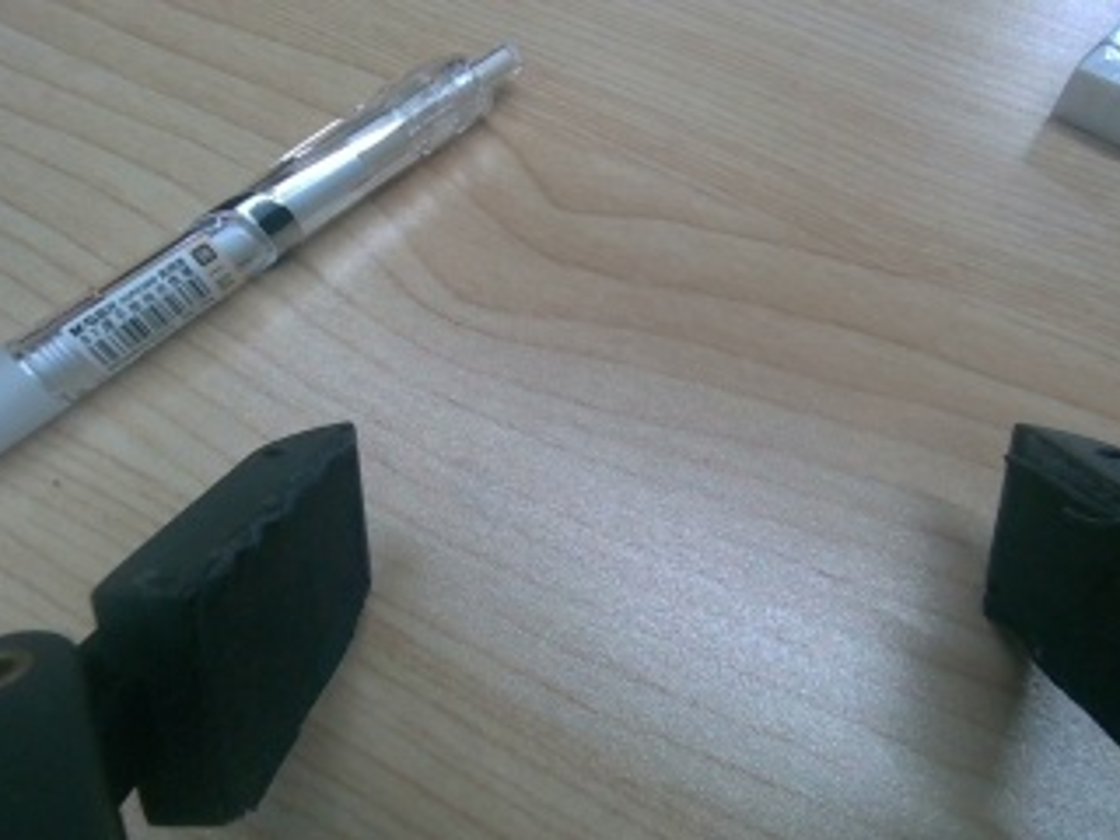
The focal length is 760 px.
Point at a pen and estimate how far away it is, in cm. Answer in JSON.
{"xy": [33, 376], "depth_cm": 10.7}
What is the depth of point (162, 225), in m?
0.132
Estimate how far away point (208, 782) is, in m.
0.061
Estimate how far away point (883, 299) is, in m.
0.123
